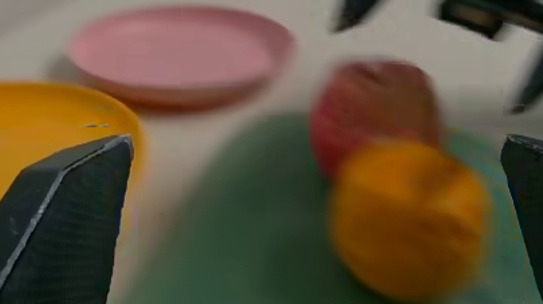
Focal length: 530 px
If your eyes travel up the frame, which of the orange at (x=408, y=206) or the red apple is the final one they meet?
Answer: the red apple
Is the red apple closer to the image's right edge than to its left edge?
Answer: yes
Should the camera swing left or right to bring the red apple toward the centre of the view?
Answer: right
